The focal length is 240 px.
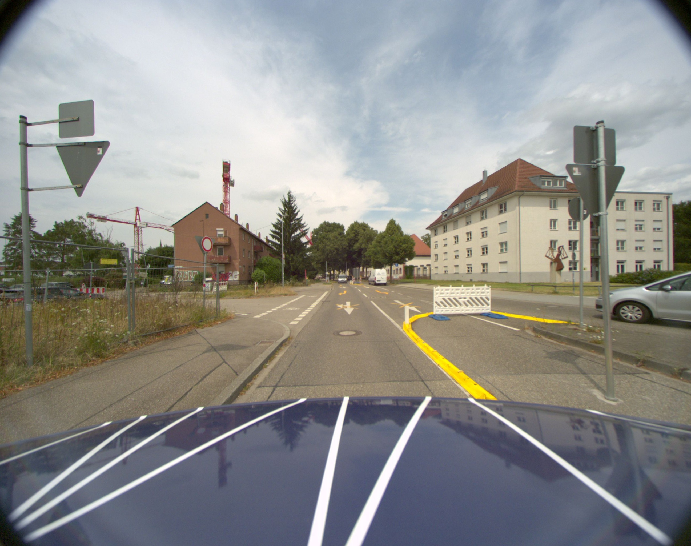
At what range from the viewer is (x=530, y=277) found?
31020 mm

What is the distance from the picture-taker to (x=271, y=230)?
4752 cm

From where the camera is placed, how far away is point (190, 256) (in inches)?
1448

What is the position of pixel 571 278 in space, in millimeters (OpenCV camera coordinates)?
(29333, 394, 31729)

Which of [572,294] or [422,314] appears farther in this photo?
[572,294]

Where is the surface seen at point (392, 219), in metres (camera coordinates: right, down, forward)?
(8.00, -9.75, 42.22)

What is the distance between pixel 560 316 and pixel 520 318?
6.15ft

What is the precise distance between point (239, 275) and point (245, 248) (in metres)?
5.36

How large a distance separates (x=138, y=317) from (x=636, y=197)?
174 feet

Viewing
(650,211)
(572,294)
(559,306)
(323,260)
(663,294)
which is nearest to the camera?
(663,294)

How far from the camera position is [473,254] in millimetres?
39655

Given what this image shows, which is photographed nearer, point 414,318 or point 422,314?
point 414,318

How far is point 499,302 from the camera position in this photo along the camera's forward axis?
13.9 meters

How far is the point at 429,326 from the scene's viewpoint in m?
7.69

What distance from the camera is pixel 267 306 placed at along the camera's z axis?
46.3 feet

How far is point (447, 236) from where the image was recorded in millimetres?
47352

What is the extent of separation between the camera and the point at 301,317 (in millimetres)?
10146

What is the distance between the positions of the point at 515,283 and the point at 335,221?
54.8 m

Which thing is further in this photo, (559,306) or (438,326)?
(559,306)

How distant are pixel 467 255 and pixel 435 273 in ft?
37.3

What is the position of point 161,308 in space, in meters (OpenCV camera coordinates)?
(-4.46, 0.79, 5.84)

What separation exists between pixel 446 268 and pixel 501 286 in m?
23.2

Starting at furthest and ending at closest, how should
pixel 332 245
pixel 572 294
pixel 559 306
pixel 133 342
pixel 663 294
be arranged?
pixel 332 245 → pixel 572 294 → pixel 559 306 → pixel 663 294 → pixel 133 342
